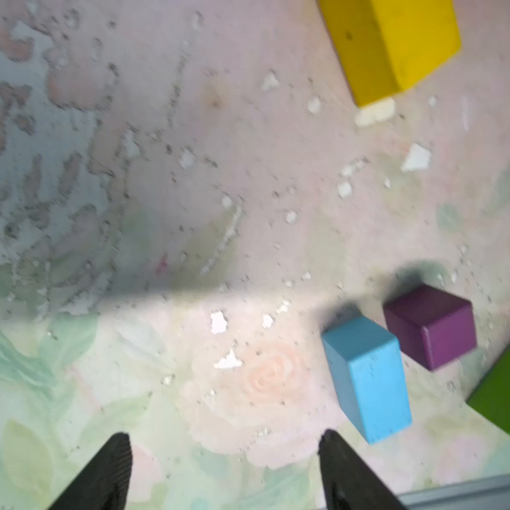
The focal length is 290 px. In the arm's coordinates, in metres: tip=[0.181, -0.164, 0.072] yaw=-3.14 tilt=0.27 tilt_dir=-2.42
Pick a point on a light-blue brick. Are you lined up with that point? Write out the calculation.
Light-blue brick: pixel (367, 379)
Going straight down, the gripper lands at: (203, 334)
Offset right in the picture ~ 0.079 m
Offset up in the picture ~ -0.016 m
Picture right, in the arm's axes = (cos(yaw), sin(yaw)) = (cos(-3.14), sin(-3.14)) = (-1.000, -0.002)
Picture up, in the arm's axes = (-sin(yaw), cos(yaw)) = (0.002, -1.000)
Move = offset right * picture right + offset up * picture up = 0.079 * (-1.000, -0.002) + (-0.016) * (0.002, -1.000) = (-0.079, 0.016) m
Goal = tip + move = (0.181, -0.164) + (-0.079, 0.016) = (0.102, -0.148) m
Length of the move = sqrt((-0.079)**2 + 0.016**2) = 0.081 m
Lined up (within 0.02 m)? 0.081 >= 0.02, so no
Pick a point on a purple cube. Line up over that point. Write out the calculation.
Purple cube: pixel (429, 324)
Going straight down, the gripper lands at: (203, 334)
Offset right in the picture ~ 0.112 m
Offset up in the picture ~ 0.008 m
Picture right, in the arm's axes = (cos(yaw), sin(yaw)) = (cos(-3.14), sin(-3.14)) = (-1.000, -0.002)
Picture up, in the arm's axes = (-sin(yaw), cos(yaw)) = (0.002, -1.000)
Move = offset right * picture right + offset up * picture up = 0.112 * (-1.000, -0.002) + 0.008 * (0.002, -1.000) = (-0.112, -0.008) m
Goal = tip + move = (0.181, -0.164) + (-0.112, -0.008) = (0.069, -0.172) m
Length of the move = sqrt((-0.112)**2 + (-0.008)**2) = 0.112 m
Lined up before moving (within 0.02 m)? 0.112 >= 0.02, so no
